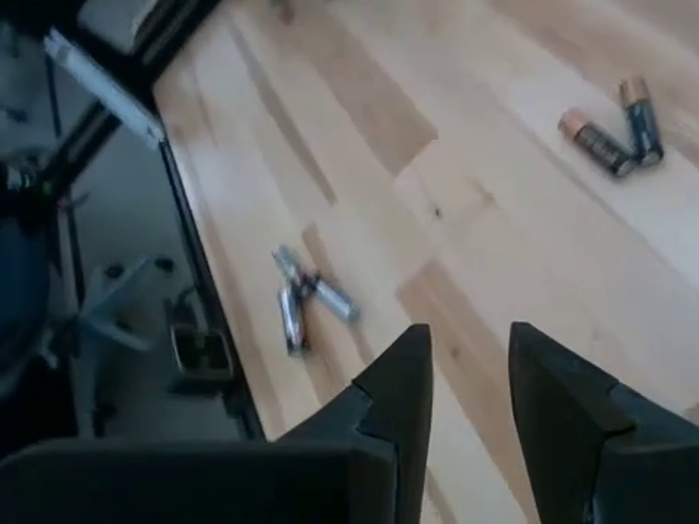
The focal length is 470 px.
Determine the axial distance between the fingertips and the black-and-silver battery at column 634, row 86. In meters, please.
0.182 meters.
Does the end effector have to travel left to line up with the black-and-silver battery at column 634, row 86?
No.
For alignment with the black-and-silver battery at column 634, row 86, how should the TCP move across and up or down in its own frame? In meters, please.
Right 0.107 meters, up 0.058 meters.
